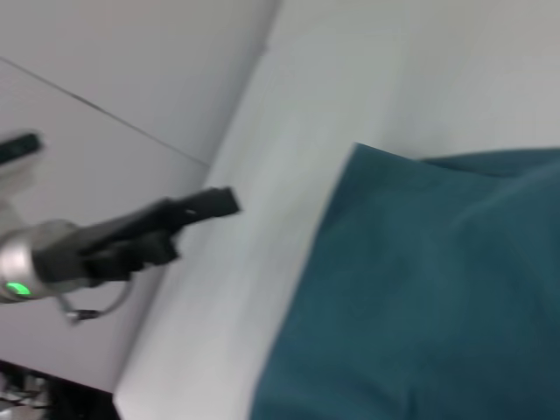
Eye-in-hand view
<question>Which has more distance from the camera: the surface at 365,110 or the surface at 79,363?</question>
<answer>surface at 79,363</answer>
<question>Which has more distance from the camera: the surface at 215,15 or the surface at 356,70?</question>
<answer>surface at 215,15</answer>
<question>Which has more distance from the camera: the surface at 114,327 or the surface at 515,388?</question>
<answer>surface at 114,327</answer>
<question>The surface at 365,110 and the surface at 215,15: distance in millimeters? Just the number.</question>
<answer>505</answer>
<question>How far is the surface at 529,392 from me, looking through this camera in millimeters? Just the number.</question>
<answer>212</answer>
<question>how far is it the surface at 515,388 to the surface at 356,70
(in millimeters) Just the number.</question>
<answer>392</answer>
